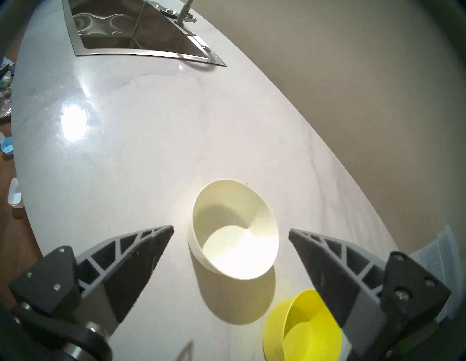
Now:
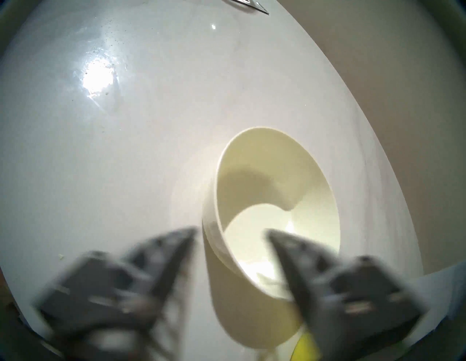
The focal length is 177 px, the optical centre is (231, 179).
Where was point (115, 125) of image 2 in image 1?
[127, 189]
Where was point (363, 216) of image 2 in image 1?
[317, 224]
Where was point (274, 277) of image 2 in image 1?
[241, 275]
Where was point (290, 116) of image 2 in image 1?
[246, 158]
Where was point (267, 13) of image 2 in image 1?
[225, 65]
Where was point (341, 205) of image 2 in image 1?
[294, 219]
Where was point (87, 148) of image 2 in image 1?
[113, 206]
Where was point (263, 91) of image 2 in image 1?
[223, 143]
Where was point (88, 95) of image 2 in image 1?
[106, 171]
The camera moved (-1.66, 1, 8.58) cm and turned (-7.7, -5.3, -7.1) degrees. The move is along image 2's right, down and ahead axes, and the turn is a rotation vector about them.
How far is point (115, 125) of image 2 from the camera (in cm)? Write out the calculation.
Same point in image 1: (127, 189)
Lens distortion: too large to triangulate
Estimated depth ≈ 11.8 cm
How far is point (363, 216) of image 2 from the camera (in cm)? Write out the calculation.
Same point in image 1: (317, 224)
Lens distortion: too large to triangulate
Estimated depth ≈ 28.3 cm
